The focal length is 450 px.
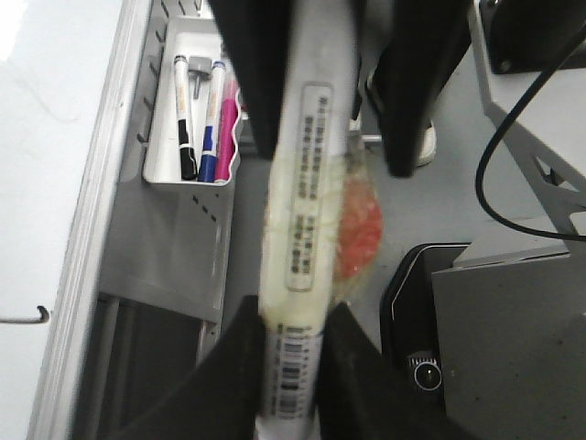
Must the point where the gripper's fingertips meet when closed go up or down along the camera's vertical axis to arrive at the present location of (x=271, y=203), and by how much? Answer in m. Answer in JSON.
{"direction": "up", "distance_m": 0.033}

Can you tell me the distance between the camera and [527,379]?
581 millimetres

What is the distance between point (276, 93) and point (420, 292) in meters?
0.909

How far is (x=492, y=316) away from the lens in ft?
2.185

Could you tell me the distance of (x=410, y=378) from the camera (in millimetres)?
849

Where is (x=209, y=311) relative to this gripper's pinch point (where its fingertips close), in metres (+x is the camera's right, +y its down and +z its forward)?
(-0.115, 0.117, 0.503)

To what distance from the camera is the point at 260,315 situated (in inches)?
3.94

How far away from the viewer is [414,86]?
0.080 meters

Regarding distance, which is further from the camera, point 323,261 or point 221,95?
point 221,95

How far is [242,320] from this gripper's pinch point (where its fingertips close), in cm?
2.3

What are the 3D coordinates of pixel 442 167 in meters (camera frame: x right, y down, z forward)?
(0.384, -0.088, 1.167)

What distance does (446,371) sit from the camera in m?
0.800

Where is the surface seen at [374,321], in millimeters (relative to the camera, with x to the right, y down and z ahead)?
(186, 276, 1045)

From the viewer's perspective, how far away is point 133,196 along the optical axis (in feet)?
1.330

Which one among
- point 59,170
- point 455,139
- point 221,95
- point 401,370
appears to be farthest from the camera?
point 455,139

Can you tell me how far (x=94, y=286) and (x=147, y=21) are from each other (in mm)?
186

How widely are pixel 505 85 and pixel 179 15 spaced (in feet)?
1.166

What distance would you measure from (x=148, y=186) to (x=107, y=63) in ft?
0.529

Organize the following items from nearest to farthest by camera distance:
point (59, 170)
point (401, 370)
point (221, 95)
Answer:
point (59, 170) < point (221, 95) < point (401, 370)

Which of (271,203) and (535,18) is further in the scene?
(535,18)

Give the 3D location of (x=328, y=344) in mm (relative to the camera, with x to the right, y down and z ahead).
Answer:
(7, 29, 94)

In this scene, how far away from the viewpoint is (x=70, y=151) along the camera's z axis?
0.270 metres

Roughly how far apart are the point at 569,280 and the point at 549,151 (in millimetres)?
225

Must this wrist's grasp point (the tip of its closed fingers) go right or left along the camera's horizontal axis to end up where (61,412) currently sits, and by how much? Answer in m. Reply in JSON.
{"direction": "left", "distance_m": 0.121}

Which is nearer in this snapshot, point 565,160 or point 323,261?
point 323,261

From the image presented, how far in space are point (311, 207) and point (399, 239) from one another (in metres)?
1.052

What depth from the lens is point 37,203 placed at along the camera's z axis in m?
0.252
